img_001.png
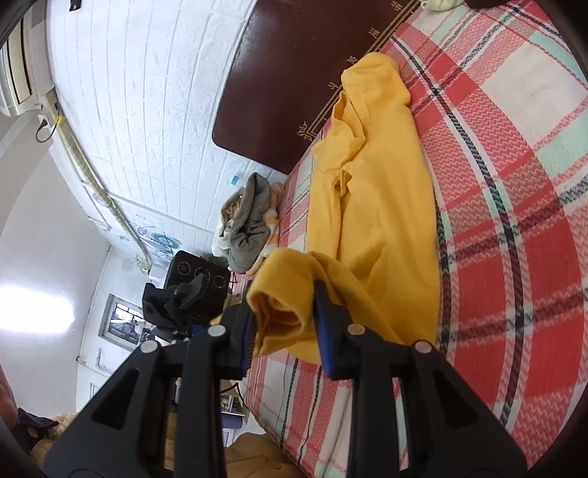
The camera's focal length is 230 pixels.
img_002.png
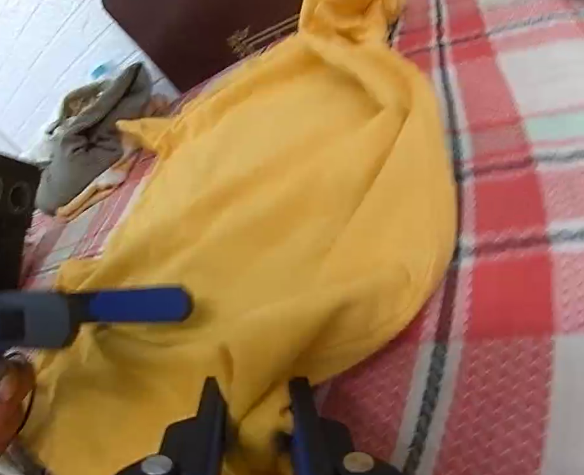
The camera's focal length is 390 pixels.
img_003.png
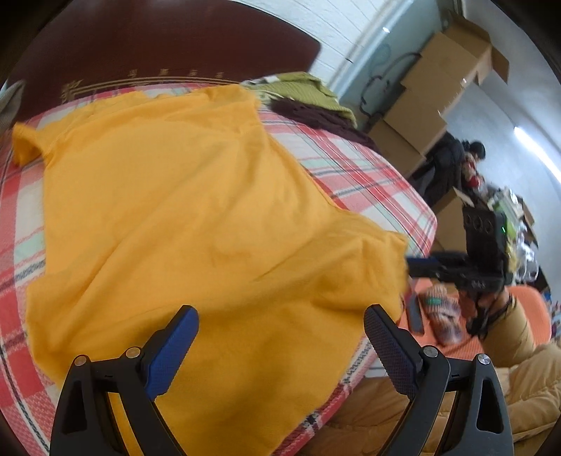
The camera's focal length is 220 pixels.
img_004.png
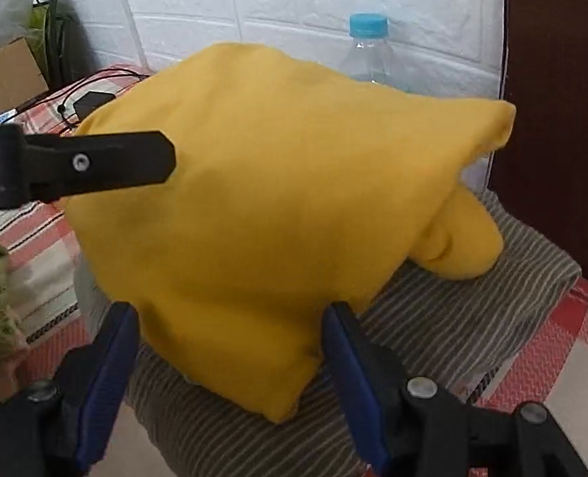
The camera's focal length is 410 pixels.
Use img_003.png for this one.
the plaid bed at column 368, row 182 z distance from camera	41.0 cm.
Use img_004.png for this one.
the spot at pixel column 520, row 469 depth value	6.0 cm.
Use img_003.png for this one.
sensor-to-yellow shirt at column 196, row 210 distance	17.5 cm.
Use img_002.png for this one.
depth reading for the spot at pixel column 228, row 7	51.1 cm.
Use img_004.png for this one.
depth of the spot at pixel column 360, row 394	8.5 cm.
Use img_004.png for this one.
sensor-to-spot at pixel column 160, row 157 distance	11.5 cm.
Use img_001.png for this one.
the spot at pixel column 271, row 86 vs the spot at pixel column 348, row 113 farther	The spot at pixel column 271, row 86.
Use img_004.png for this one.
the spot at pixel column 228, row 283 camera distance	11.6 cm.
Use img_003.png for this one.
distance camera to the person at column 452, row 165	117.4 cm.
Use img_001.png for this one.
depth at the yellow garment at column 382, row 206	18.3 cm.
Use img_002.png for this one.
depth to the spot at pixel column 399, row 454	12.0 cm.
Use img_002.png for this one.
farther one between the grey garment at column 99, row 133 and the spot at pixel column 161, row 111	The spot at pixel column 161, row 111.
